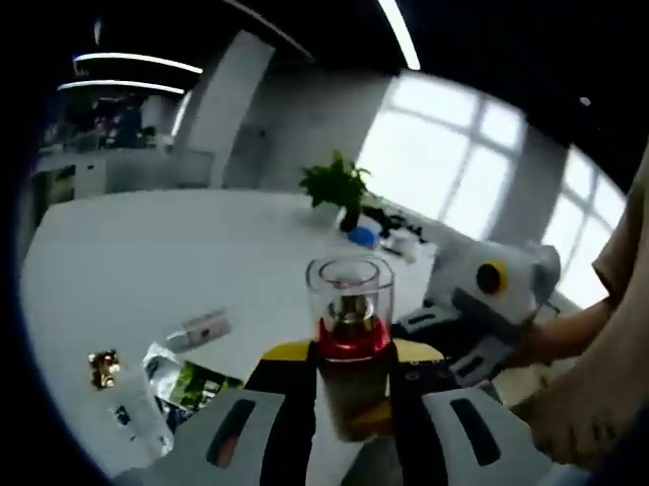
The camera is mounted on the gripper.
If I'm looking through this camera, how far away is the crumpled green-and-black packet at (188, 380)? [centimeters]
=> 18.8
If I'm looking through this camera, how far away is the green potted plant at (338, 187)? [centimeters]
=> 96.5
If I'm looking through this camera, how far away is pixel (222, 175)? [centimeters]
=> 252.0
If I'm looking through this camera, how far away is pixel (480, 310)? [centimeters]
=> 14.6
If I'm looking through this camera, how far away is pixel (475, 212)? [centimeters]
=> 195.0
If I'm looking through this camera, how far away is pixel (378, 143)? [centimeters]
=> 219.3
